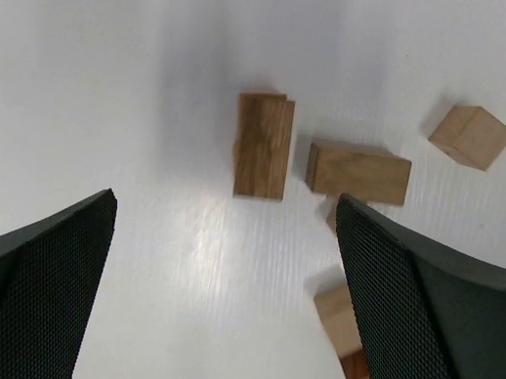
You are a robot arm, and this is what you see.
**Question:** Two claims: the tan cube at 471,136 is to the left of the longer block at 265,114, or the tan cube at 471,136 is to the right of the longer block at 265,114, from the camera's view. Which direction appears in the true claim: left or right?
**Answer:** Right.

**Question:** In the camera's view, shifting the gripper which way, right or left, would narrow the sideways gap to the tan cube at 471,136?
**Answer:** Right.

